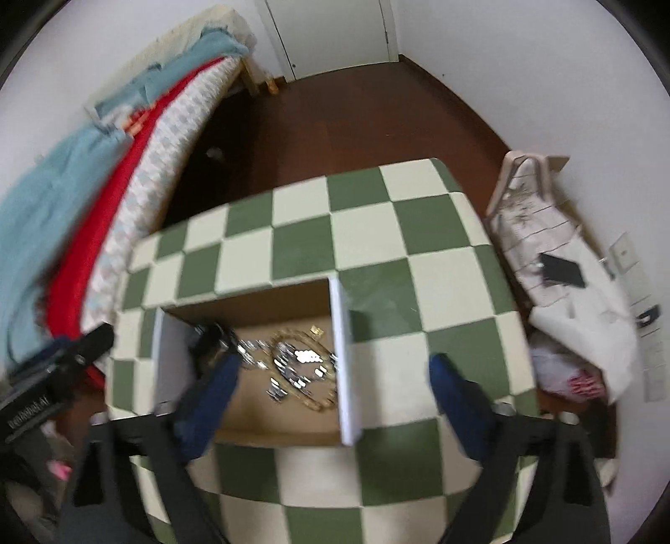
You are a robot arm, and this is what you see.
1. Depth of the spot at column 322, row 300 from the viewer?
215 mm
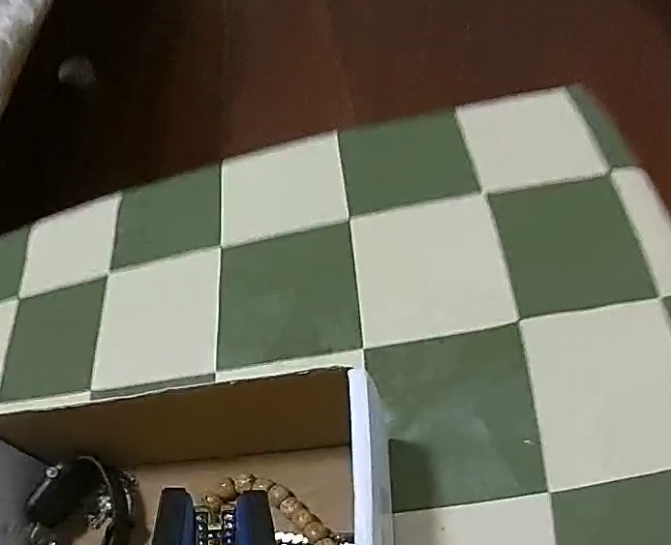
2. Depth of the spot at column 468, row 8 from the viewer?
1126 mm
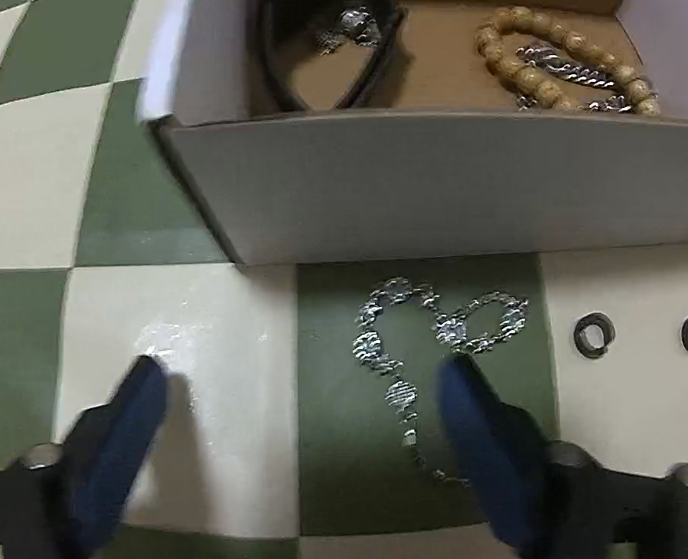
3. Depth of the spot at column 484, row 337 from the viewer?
127 mm
